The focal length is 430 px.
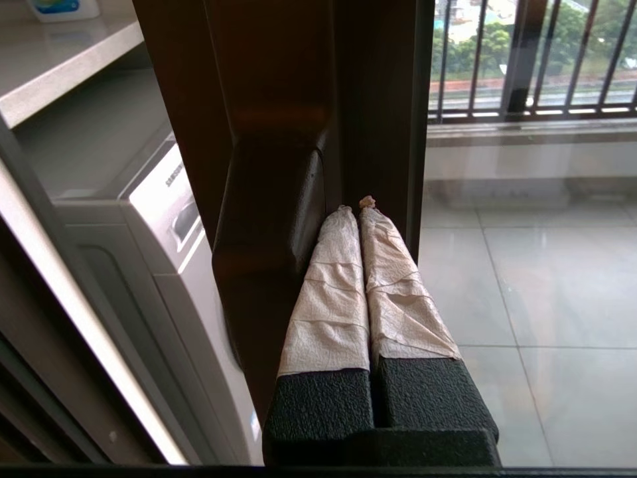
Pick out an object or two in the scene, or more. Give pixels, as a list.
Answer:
- dark handle (269, 239)

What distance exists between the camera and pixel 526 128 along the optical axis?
1.99 metres

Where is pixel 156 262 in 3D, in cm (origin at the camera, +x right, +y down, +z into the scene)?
(-21.1, 3.1, 56.0)

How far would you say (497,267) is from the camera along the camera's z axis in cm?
169.6

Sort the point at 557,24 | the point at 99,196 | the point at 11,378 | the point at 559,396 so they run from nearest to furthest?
the point at 11,378 < the point at 99,196 < the point at 559,396 < the point at 557,24

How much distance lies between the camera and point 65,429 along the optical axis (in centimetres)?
31.8

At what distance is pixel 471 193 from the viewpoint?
80.39 inches

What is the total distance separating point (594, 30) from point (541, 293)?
1.07 m

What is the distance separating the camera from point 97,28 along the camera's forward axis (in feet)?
2.38

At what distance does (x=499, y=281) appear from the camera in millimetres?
1634

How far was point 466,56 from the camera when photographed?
178.9 centimetres

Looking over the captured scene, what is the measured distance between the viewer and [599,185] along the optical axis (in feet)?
6.61

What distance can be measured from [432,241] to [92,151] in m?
1.48

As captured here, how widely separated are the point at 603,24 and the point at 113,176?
1953mm

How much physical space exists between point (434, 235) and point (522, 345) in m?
0.61

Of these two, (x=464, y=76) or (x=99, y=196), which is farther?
(x=464, y=76)

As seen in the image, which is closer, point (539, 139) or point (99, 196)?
point (99, 196)

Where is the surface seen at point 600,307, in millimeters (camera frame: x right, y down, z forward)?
(994, 240, 1509)
